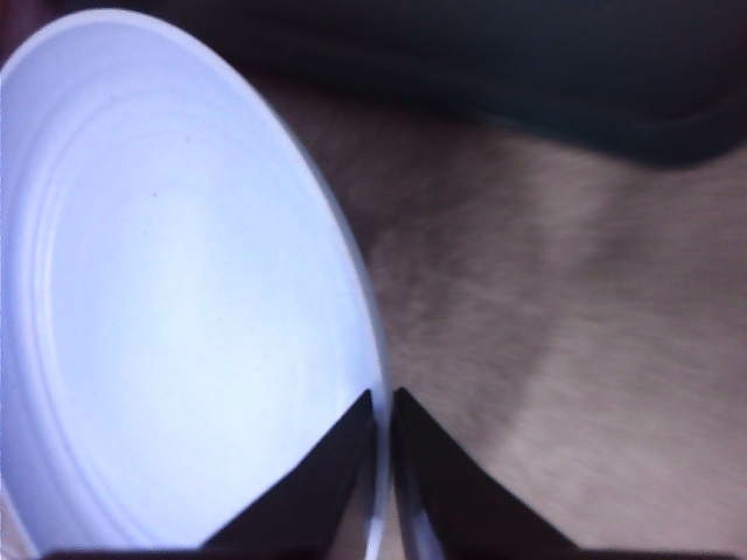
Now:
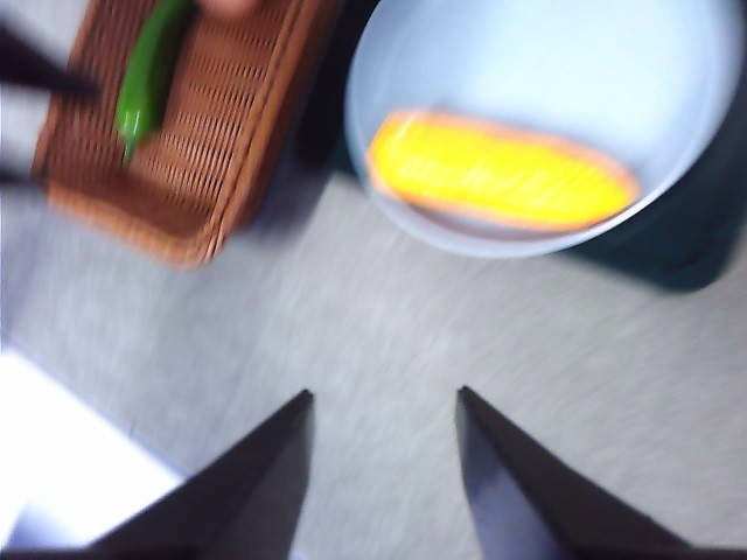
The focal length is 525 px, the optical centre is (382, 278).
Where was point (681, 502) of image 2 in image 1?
[702, 523]
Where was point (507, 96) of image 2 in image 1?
out of view
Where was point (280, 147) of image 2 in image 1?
out of view
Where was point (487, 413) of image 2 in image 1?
on the gripper
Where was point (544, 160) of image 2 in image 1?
out of view
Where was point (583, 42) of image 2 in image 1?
out of view
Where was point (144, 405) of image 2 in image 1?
out of view
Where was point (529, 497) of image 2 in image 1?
on the gripper
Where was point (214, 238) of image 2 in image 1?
out of view
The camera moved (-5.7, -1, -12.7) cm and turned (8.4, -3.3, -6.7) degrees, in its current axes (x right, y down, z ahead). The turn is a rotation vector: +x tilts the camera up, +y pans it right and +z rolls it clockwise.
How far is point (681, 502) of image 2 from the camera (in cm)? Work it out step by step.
Match in image 1: (702, 523)
Lens distortion: small
With the camera's turn undone = (702, 523) rotated by (-8.4, 3.3, 6.7) degrees = (738, 681)
Disparity in y = 681 − 502 = 179 px
Pixels from centre = 681 − 278 = 403 px
Depth = (focal length × move down − pixels from centre × move ahead) / disparity = (525 × (-1) − 403 × (-12.7)) / 179 = (-525 − (-5118.1)) / 179 = 4593.1 / 179 = 25.7 cm
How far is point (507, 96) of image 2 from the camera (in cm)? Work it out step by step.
Match in image 1: out of view, so can't triangulate
Estimated depth ≈ 31.5 cm
